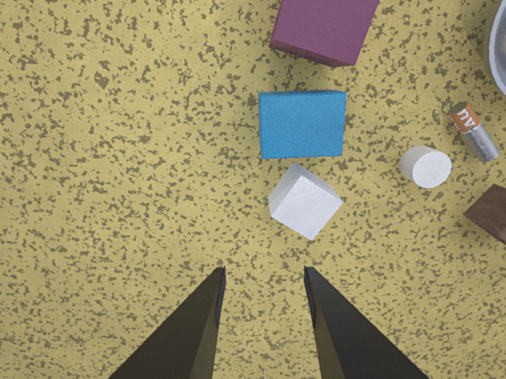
(1) how far ahead along the gripper direction is the battery
Reply in plain English.
Solution: 9.8 centimetres.
(2) How far off is the block at pixel x=323, y=29 from the hand's fingertips? Reply in plain English.
Solution: roughly 13.6 centimetres
(3) how much do we shift the wrist sideways to center the fingers on the cap
Reply in plain English.
Solution: 12.0 centimetres right, more or less.
(4) State the lateral offset of the block at pixel x=301, y=123 with respect to the gripper tips. Reply in plain English.
Solution: 2.3 centimetres right, approximately.
(5) How far apart sideways are the gripper tips and the battery, and in what direction? Reply in plain English.
Solution: Looks like 15.5 centimetres right.
(6) Estimate depth: the block at pixel x=303, y=201. Reply in plain English.
Solution: About 21.4 centimetres.
(7) Tell me which is closer to the gripper: the spot at pixel x=297, y=207 or the spot at pixel x=425, y=17. Reply in plain English.
Solution: The spot at pixel x=297, y=207 is closer.
